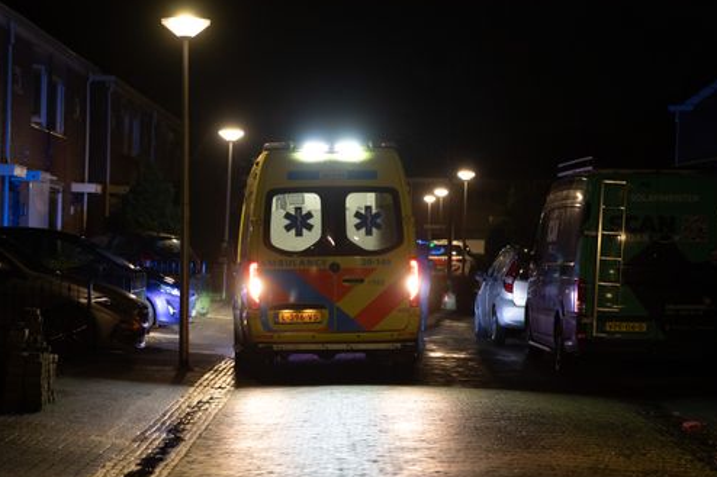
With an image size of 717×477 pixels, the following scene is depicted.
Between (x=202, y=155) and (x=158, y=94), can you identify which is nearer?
(x=158, y=94)

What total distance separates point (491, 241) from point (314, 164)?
1330 inches

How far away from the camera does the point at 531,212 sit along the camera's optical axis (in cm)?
5489

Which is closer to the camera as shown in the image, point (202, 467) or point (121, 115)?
point (202, 467)

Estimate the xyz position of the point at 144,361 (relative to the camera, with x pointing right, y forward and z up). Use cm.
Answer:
(-281, 1844, -162)

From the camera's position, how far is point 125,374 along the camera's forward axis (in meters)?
16.8

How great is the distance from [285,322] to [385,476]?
20.1ft

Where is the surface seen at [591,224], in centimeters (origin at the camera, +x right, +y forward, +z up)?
(276, 1673, 17)

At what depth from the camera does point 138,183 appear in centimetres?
3716

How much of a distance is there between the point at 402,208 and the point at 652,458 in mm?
5620

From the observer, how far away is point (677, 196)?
55.1 feet

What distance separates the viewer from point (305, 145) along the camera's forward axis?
53.5ft

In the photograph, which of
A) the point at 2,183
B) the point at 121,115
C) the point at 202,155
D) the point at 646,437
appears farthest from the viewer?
the point at 202,155

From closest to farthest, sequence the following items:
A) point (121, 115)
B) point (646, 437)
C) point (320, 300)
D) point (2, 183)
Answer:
1. point (646, 437)
2. point (320, 300)
3. point (2, 183)
4. point (121, 115)

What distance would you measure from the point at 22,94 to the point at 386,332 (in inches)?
714

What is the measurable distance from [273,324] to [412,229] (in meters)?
1.92

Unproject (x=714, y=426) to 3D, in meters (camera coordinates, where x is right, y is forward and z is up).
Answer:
(3.37, 13.29, -1.78)

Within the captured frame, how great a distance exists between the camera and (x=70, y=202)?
3772 centimetres

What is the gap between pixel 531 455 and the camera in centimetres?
1120

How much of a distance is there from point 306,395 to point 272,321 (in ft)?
3.99

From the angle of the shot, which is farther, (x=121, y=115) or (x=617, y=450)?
(x=121, y=115)

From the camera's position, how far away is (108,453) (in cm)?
1109

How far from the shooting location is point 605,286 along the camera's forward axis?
16.7 m
